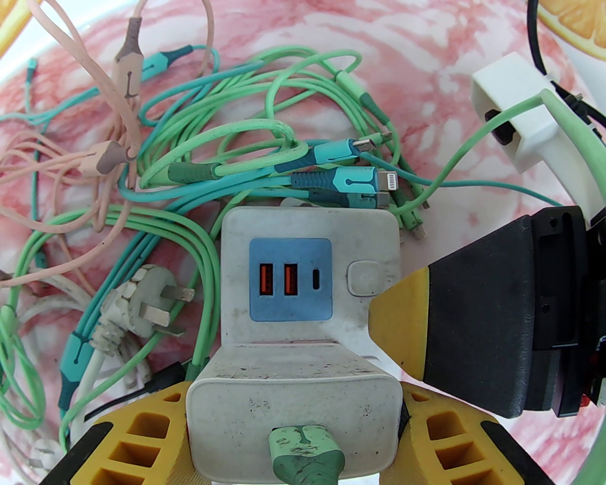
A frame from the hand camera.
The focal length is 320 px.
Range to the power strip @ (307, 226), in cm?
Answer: Roughly 13.3 cm
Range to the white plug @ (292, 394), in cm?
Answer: Roughly 6.8 cm
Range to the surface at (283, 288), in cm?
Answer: Roughly 12.8 cm
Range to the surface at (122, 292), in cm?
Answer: Roughly 12.2 cm
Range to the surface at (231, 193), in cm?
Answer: Roughly 14.2 cm
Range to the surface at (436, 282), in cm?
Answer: Roughly 9.0 cm
